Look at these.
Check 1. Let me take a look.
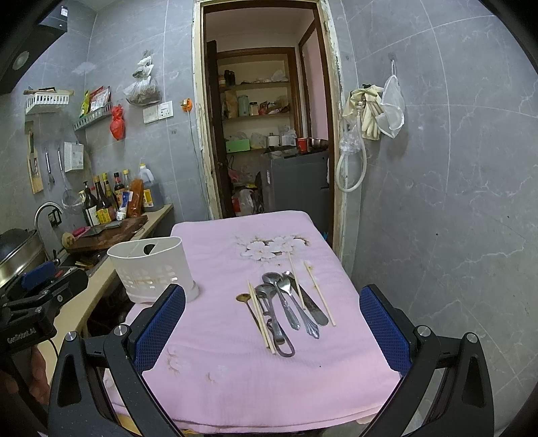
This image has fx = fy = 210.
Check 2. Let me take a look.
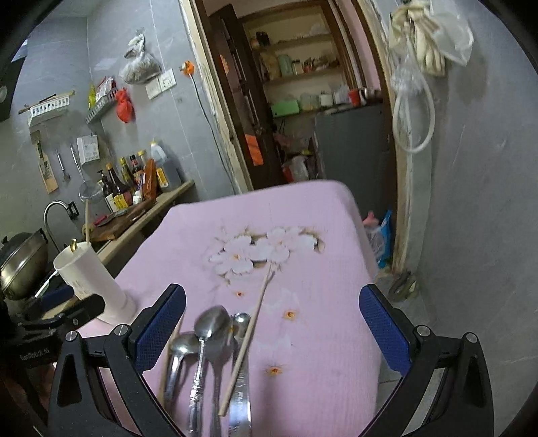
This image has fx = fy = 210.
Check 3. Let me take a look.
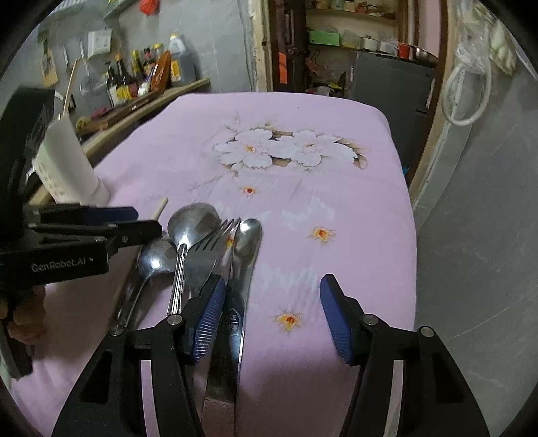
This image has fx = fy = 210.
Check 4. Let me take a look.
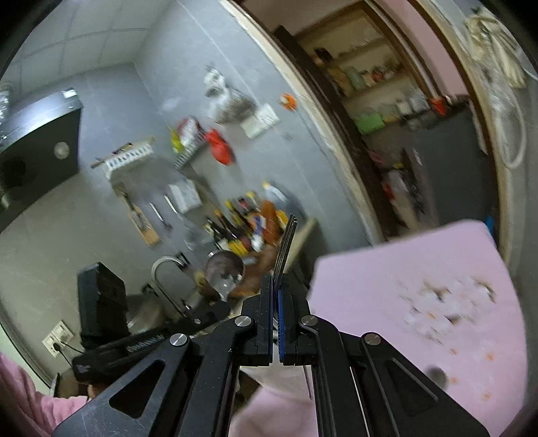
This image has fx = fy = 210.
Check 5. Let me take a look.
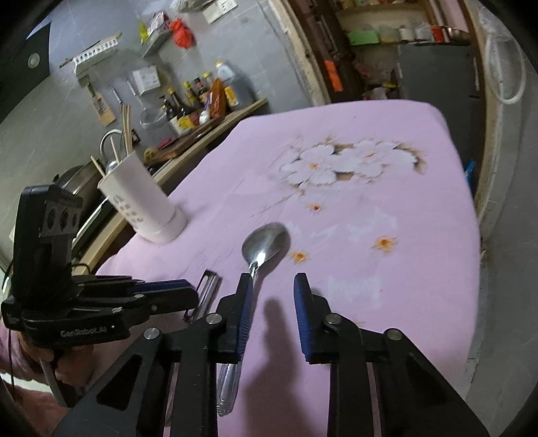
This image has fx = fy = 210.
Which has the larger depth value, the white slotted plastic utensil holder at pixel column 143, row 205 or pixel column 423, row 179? The white slotted plastic utensil holder at pixel column 143, row 205
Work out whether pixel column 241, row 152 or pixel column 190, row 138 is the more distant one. Pixel column 190, row 138
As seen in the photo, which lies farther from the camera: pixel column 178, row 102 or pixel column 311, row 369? Pixel column 178, row 102
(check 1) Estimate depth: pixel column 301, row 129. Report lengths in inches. 80.0 inches
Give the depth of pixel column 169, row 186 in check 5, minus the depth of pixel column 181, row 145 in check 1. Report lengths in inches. -14.6 inches
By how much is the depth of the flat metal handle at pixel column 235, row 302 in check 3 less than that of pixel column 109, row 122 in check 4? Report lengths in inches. 25.8 inches
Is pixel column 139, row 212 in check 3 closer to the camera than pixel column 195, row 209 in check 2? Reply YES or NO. YES
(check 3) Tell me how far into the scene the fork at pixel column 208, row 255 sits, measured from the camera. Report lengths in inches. 4.9 inches
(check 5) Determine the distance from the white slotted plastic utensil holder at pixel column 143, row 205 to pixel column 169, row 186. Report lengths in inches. 14.0 inches
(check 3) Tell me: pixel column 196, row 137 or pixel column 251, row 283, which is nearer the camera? Pixel column 251, row 283
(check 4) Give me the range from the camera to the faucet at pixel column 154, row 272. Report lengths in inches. 27.9 inches
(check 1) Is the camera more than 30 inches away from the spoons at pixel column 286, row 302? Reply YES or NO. NO
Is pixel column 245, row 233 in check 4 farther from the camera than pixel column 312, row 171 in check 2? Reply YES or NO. NO
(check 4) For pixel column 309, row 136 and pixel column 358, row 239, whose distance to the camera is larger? Pixel column 358, row 239
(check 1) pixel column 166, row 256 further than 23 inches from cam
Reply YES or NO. NO
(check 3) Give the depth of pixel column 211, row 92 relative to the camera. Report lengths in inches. 28.7 inches
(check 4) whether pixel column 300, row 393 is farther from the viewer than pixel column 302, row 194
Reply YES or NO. NO
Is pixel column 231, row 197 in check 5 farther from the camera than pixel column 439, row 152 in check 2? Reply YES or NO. NO
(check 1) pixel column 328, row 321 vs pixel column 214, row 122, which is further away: Pixel column 214, row 122
